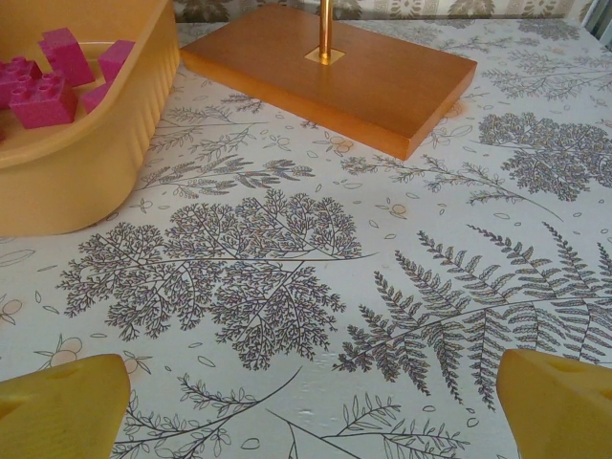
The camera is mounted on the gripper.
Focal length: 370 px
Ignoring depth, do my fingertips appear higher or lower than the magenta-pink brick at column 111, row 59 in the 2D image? lower
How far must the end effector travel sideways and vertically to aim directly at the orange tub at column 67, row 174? 113 millimeters left, 22 millimeters up
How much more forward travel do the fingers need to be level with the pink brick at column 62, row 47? 237 millimeters
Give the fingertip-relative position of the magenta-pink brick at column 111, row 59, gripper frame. 140 millimeters left, 70 millimeters up, 221 millimeters forward
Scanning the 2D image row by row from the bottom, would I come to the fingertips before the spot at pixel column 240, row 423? no
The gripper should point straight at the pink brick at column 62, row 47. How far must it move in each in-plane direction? 182 millimeters left, 78 millimeters up
